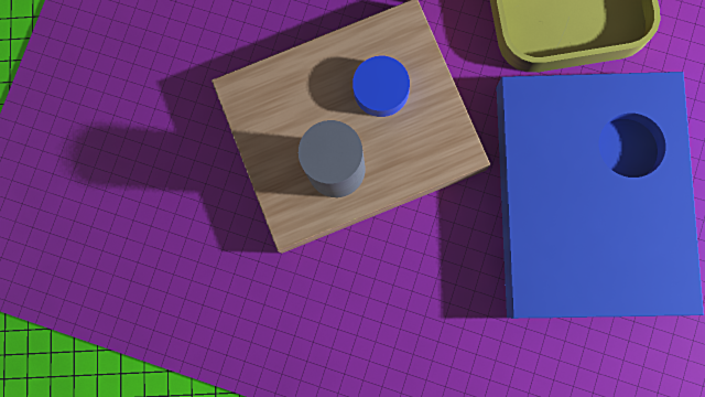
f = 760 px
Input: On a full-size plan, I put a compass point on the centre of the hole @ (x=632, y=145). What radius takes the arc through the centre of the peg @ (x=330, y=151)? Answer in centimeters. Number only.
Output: 16
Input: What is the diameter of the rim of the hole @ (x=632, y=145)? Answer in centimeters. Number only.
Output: 4
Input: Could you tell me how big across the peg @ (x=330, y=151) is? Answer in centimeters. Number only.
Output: 3
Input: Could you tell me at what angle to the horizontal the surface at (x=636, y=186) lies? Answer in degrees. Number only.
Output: 0
